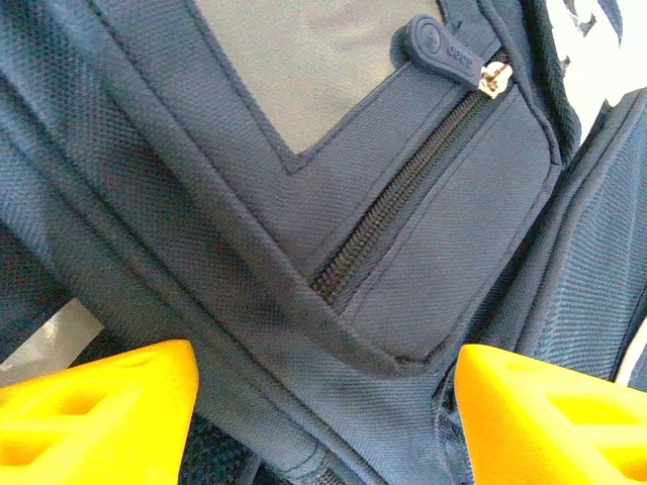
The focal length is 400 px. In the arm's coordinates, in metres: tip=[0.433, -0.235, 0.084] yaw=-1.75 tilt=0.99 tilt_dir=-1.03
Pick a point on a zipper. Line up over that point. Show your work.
Zipper: pixel (329, 283)
Spot straight below the gripper: (293, 356)
Offset right in the image ≈ 0.007 m
Offset up in the image ≈ 0.019 m
Image right, in the arm's axes = (cos(yaw), sin(yaw)) = (cos(-1.75), sin(-1.75)) = (-0.178, -0.984)
Image up, in the arm's axes = (-sin(yaw), cos(yaw)) = (0.984, -0.178)
Move = offset right · image right + offset up · image up = 0.007 · (-0.178, -0.984) + 0.019 · (0.984, -0.178) = (0.017, -0.010) m
Goal = tip + move = (0.433, -0.235) + (0.017, -0.010) = (0.450, -0.245) m
Distance to move = √(0.017² + (-0.010)²) = 0.01972 m
Lined up to begin with (within 0.02 m)? 0.01972 < 0.02, so yes
